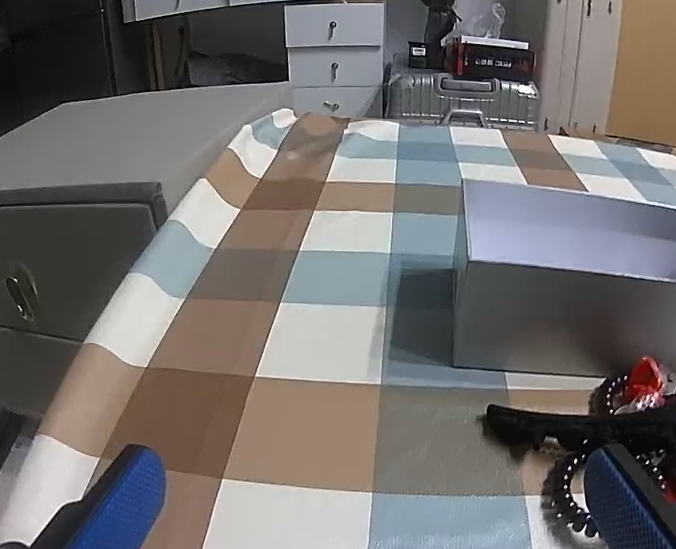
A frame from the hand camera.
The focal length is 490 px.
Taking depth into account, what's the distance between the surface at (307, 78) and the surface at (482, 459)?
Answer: Roughly 167 centimetres.
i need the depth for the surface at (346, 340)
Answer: Roughly 26 centimetres.
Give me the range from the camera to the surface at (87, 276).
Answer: Roughly 41 centimetres.
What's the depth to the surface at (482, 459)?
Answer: Roughly 19 centimetres.
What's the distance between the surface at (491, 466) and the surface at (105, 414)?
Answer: Roughly 18 centimetres.
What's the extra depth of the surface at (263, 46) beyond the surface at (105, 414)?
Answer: Roughly 173 centimetres.
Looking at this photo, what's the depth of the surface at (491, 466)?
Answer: Roughly 19 centimetres.
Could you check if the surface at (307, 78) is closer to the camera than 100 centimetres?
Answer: No.
